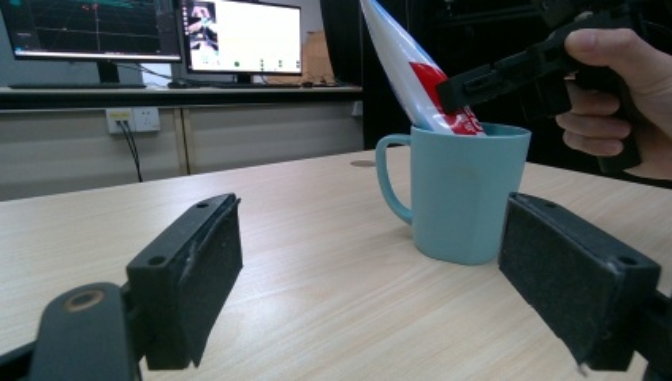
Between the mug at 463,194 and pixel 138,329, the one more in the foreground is pixel 138,329.
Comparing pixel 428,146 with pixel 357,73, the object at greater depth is pixel 357,73.
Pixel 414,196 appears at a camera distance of 27.1 cm.
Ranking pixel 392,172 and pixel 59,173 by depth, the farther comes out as pixel 59,173.
